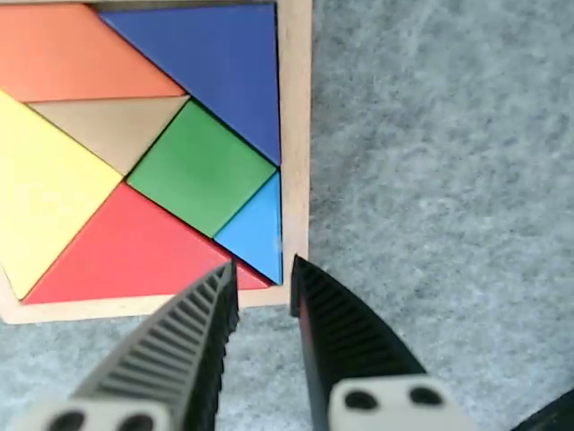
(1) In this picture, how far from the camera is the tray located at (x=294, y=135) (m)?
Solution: Close to 0.133 m.
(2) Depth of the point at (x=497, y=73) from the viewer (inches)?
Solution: I'd estimate 5.4 in.
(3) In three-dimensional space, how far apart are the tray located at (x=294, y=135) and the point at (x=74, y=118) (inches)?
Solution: Just about 2.7 in.
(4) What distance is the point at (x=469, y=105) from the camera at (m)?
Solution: I'd estimate 0.142 m.
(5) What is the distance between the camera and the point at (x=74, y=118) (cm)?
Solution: The point at (x=74, y=118) sits about 12.4 cm away.
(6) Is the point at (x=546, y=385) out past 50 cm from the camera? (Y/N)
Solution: N
